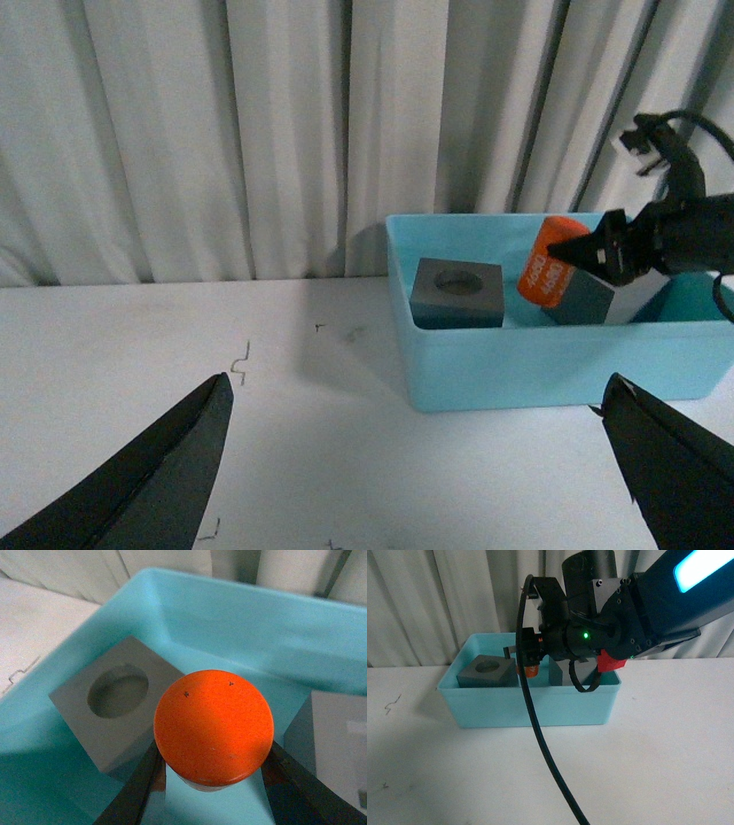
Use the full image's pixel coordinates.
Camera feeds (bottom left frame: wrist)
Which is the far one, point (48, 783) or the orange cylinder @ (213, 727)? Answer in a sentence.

The more distant is point (48, 783).

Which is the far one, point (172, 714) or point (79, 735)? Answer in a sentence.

The more distant is point (79, 735).

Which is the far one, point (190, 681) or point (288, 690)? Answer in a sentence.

The more distant is point (288, 690).

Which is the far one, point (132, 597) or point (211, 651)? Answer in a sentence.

The more distant is point (211, 651).

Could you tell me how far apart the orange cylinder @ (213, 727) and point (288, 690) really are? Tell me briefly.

Somewhere around 7.8 inches.

